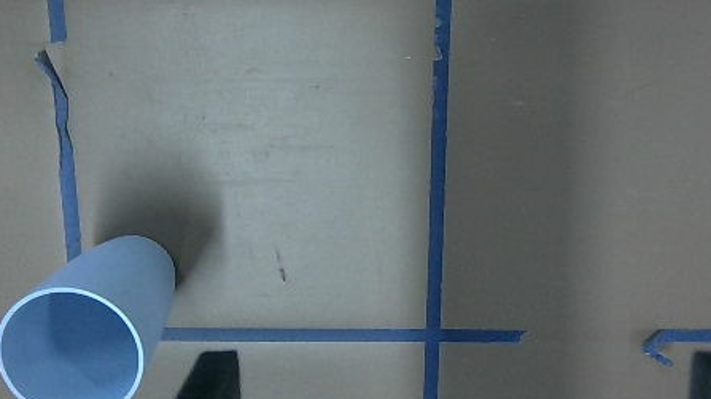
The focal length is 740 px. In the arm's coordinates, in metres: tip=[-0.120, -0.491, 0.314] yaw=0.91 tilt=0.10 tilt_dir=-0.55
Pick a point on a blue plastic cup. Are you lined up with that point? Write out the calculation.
Blue plastic cup: at (73, 347)
Going straight down, the gripper lands at: (415, 90)
Offset right in the picture ≈ -0.209 m
Offset up in the picture ≈ -0.145 m
Picture right, in the arm's axes = (cos(yaw), sin(yaw)) = (cos(0.91), sin(0.91)) = (0.614, 0.790)
Picture up, in the arm's axes = (-sin(yaw), cos(yaw)) = (-0.790, 0.614)
Move = offset right · picture right + offset up · picture up = -0.209 · (0.614, 0.790) + (-0.145) · (-0.790, 0.614) = (-0.014, -0.254) m
Target = tip + move = (-0.120, -0.491) + (-0.014, -0.254) = (-0.134, -0.745) m
Distance to move = √((-0.014)² + (-0.254)²) = 0.254 m
Lined up (within 0.02 m)? 0.254 ≥ 0.02, so no
